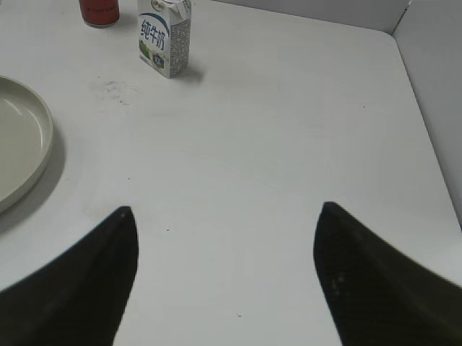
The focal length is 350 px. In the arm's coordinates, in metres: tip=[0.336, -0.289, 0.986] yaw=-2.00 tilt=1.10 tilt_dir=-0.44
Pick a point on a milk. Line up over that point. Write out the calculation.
Milk: at (164, 19)
Going straight down, the gripper lands: below the picture
Gap right in the picture ≈ -0.069 m
Gap up in the picture ≈ 0.349 m
Picture right, in the arm's axes = (cos(yaw), sin(yaw)) = (cos(-2.00), sin(-2.00)) = (-0.416, -0.909)
Picture up, in the arm's axes = (-sin(yaw), cos(yaw)) = (0.909, -0.416)
Move = gap right · picture right + gap up · picture up = -0.069 · (-0.416, -0.909) + 0.349 · (0.909, -0.416) = (0.346, -0.082) m
Target = tip + move = (0.336, -0.289) + (0.346, -0.082) = (0.682, -0.371) m
Length of the move = √(0.346² + (-0.082)²) = 0.356 m
Lined up already (within 0.02 m)? 0.356 ≥ 0.02, so no
